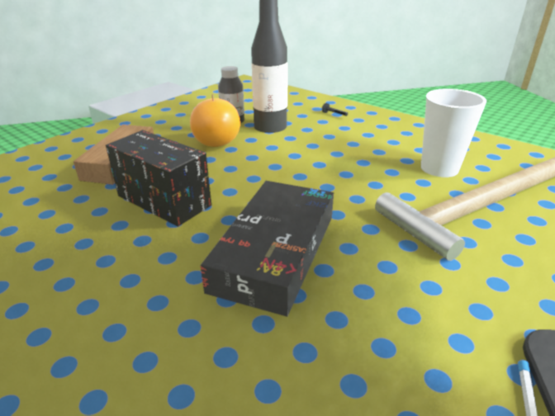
Q1. what depth is the hammer at (467, 205) at
A1. Approximately 51.2 centimetres.

Q2. Need the farther of the spot at (456, 144) and the bottle at (232, 89) from the camera.
A2. The bottle at (232, 89).

Q3. At what distance from the camera does the cup at (448, 130) appear?
A3. Approximately 56.6 centimetres.

Q4. Check whether the distance from the camera to the spot at (98, 174) is below 100 centimetres. Return a boolean.
A4. True

Q5. what depth is the spot at (546, 178) at
A5. Approximately 58.2 centimetres.

Q6. The spot at (281, 126) or the spot at (306, 206): which one is farther away from the camera?
A6. The spot at (281, 126).

